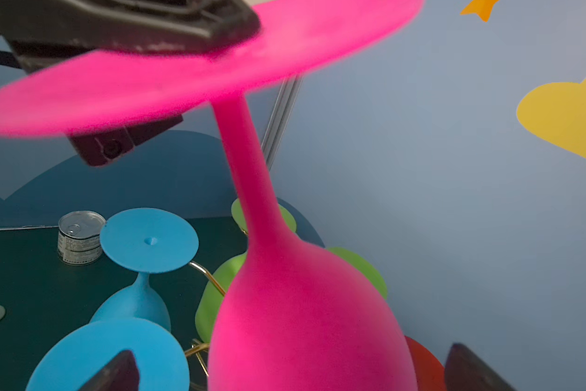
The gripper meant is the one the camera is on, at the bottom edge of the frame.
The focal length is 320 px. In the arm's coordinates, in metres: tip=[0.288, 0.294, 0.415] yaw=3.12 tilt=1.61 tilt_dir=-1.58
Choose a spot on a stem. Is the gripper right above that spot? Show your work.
Stem: pixel (268, 228)
Spot straight below the gripper: (281, 363)
Gap right in the picture ≈ -0.017 m
Gap up in the picture ≈ 0.006 m
Picture right, in the arm's axes = (cos(yaw), sin(yaw)) = (cos(3.12), sin(3.12)) = (-1.000, 0.022)
Picture up, in the arm's axes = (-sin(yaw), cos(yaw)) = (-0.022, -1.000)
Move = gap right × picture right + gap up × picture up = -0.017 × (-1.000, 0.022) + 0.006 × (-0.022, -1.000) = (0.017, -0.006) m
Goal = tip + move = (0.288, 0.294) + (0.017, -0.006) = (0.305, 0.288) m
Length of the move = √(0.017² + (-0.006)²) = 0.018 m
Lined up (within 0.02 m)? 0.018 < 0.02, so yes
